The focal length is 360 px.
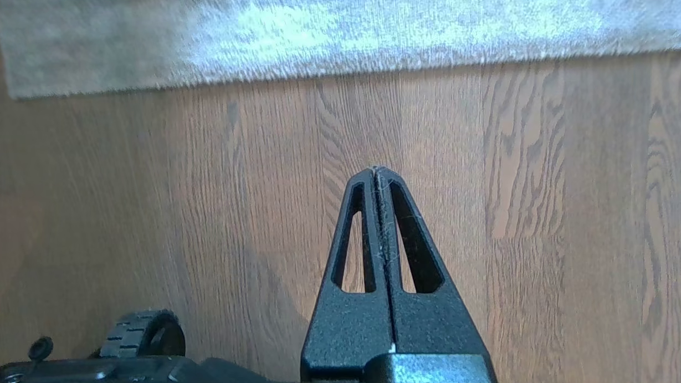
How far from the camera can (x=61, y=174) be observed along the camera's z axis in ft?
1.898

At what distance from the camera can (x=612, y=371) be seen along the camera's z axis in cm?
56.4

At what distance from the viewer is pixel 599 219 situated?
1.785 ft

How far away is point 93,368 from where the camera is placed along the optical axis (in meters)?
0.388

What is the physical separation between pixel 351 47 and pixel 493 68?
0.703 feet

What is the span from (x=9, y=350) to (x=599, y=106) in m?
1.039

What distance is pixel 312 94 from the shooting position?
54.6 cm

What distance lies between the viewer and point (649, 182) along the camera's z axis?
541mm

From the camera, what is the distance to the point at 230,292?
0.584 metres

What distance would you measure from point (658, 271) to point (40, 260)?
1003 millimetres

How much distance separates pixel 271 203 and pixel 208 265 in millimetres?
148

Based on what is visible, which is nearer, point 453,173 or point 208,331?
point 453,173

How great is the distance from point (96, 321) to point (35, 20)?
18.94 inches

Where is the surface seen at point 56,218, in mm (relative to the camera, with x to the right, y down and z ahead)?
(-465, 44, 587)

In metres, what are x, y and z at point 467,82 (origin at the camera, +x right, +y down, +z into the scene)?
(0.190, -0.163, 0.531)

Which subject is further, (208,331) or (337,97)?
(208,331)

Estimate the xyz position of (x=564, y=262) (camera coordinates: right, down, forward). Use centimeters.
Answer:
(35.1, 11.2, 55.0)

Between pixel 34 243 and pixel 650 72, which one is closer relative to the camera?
pixel 650 72

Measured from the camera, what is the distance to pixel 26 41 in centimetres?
54.7

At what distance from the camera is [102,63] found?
54.5 cm

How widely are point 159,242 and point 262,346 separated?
0.241m
